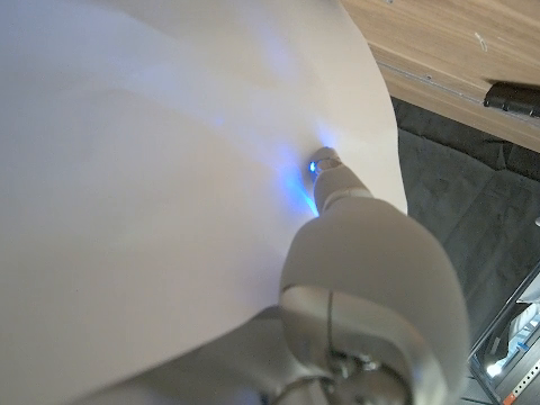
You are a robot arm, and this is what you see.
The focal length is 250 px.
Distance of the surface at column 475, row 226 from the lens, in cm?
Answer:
86.2 cm
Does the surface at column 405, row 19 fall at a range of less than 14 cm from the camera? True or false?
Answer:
false
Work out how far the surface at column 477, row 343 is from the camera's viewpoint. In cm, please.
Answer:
105.3 cm
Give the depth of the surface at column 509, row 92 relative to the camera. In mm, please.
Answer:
285 mm
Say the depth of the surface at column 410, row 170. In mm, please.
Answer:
830 mm
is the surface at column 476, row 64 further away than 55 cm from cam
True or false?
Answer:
false
